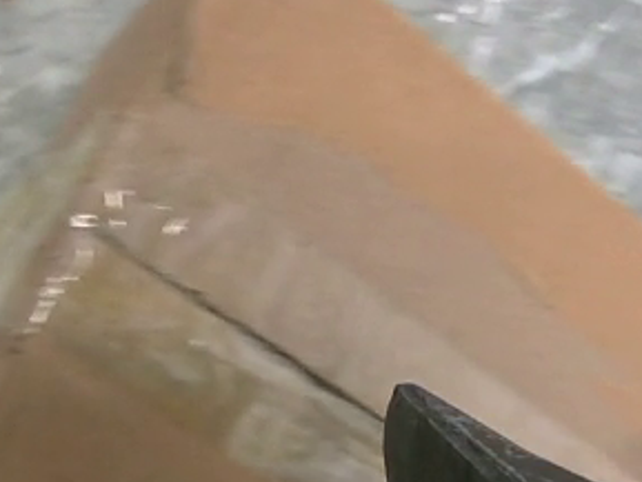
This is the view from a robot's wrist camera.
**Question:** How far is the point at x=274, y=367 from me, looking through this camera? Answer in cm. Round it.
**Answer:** The point at x=274, y=367 is at a depth of 17 cm.

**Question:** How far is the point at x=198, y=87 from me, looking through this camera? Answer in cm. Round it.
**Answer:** The point at x=198, y=87 is at a depth of 17 cm.

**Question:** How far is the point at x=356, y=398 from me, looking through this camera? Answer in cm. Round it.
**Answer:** The point at x=356, y=398 is at a depth of 18 cm.

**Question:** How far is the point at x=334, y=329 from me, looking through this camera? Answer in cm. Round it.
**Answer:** The point at x=334, y=329 is at a depth of 18 cm.

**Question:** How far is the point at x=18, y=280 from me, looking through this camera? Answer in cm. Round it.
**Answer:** The point at x=18, y=280 is at a depth of 15 cm.

